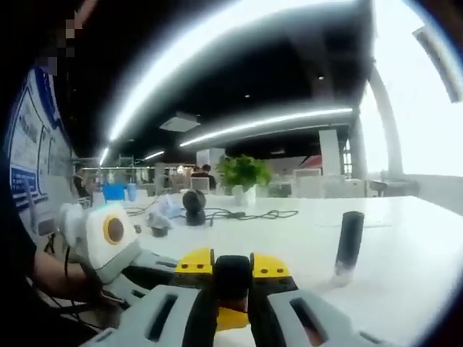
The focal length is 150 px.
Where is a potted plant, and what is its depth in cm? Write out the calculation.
Pixel: (241, 173)
Endpoints: (228, 189), (261, 160)
Span in the image = √((261 - 228)² + (189 - 160)²) = 44 px
Physical span ≈ 25.4 cm
Distance = focal length × physical span / span in the image = 150 × 25.4 / 44 = 86.6 cm
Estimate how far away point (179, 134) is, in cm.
456.2
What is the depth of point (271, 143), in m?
4.93
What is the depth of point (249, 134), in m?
4.86
